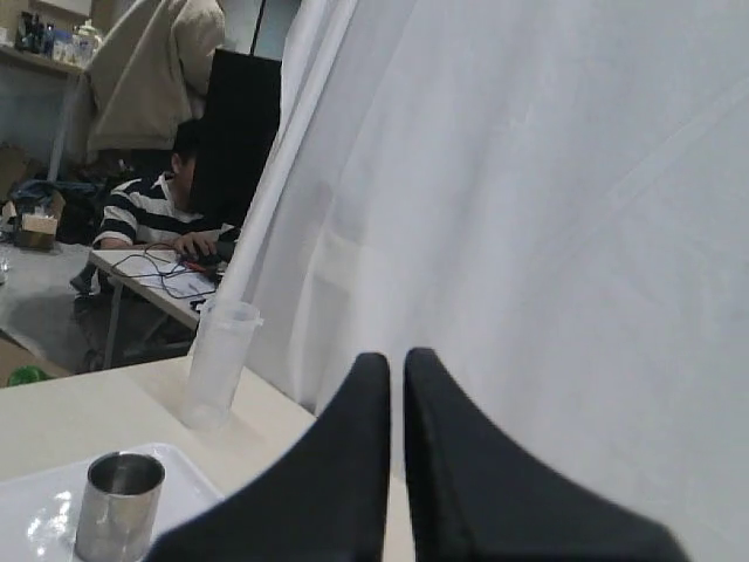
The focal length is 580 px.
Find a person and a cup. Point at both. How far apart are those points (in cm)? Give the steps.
Person: at (152, 211), depth ~ 191.2 cm
Cup: at (117, 505), depth ~ 53.8 cm
Difference in the image plane ~ 62.1 cm
Depth difference = 191.2 - 53.8 = 137.4 cm
Total distance = sqrt(difference in the image plane**2 + depth difference**2) = sqrt(62.1**2 + 137.4**2) = 150.8 cm
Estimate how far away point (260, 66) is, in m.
1.312
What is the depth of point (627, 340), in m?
0.665
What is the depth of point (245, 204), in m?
1.364
